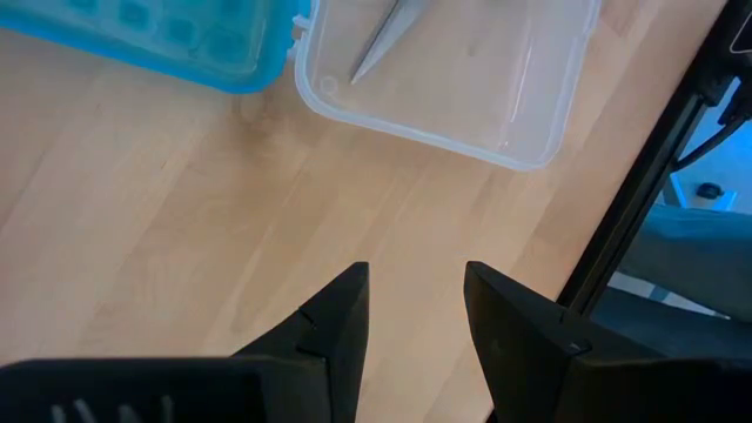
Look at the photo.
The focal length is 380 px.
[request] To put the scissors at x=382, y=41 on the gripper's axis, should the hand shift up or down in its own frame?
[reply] It's up.
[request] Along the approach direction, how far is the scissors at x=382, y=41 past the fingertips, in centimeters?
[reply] It's 11.6 centimeters.
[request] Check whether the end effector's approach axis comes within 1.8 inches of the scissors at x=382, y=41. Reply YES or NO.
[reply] NO.
